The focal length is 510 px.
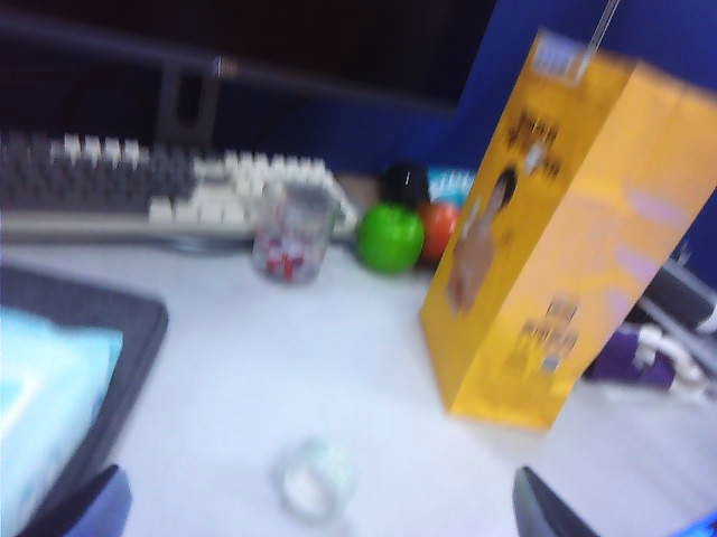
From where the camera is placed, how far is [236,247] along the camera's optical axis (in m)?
0.545

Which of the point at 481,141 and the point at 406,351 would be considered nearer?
the point at 406,351

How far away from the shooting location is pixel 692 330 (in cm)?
61.4

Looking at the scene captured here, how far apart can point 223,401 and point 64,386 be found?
124 mm

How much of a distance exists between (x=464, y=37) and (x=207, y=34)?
1.004 ft

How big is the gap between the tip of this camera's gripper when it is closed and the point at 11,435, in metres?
0.200

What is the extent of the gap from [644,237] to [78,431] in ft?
1.190

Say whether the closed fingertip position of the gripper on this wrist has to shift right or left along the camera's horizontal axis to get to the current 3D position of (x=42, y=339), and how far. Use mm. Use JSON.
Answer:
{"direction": "left", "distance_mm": 169}

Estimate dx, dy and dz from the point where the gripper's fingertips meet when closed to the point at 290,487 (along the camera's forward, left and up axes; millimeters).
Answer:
(219, 38, -96)

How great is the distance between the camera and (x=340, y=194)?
2.158 ft

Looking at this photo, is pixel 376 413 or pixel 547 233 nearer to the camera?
pixel 547 233

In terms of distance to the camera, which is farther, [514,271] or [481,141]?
[481,141]

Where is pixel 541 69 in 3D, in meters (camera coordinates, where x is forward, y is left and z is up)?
(0.381, -0.129, 0.149)

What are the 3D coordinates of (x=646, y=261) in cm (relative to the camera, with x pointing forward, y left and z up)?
(36.0, -19.6, 0.6)

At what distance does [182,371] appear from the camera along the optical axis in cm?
38.0

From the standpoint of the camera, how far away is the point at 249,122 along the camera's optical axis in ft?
2.192

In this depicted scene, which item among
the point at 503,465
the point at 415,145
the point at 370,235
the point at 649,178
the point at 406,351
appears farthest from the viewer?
the point at 415,145

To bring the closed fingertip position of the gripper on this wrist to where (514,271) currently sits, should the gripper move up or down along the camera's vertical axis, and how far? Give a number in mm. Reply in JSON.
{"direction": "up", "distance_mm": 37}

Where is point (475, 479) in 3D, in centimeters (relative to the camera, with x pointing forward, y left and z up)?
(37.3, -7.8, -15.3)

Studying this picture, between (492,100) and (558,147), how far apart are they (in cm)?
54.1

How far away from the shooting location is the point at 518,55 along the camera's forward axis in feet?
2.684

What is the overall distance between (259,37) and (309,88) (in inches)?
2.96

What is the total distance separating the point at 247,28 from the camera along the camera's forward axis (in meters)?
0.483

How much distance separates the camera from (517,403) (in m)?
0.418

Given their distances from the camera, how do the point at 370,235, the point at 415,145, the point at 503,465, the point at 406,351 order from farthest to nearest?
the point at 415,145
the point at 370,235
the point at 406,351
the point at 503,465

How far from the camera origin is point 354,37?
1.776 ft

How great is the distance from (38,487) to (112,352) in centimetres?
9.0
